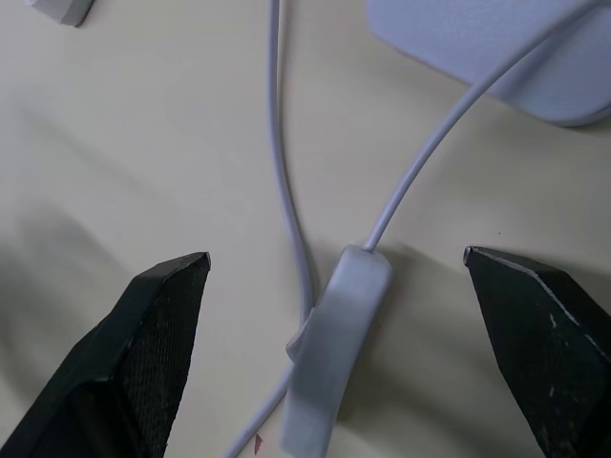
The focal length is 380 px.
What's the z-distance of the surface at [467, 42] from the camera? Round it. approximately 10 cm
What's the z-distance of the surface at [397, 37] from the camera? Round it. approximately 12 cm
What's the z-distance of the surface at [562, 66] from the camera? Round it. approximately 9 cm
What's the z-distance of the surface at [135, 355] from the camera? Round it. approximately 6 cm
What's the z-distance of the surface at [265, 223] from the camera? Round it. approximately 15 cm
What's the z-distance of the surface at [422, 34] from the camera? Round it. approximately 11 cm
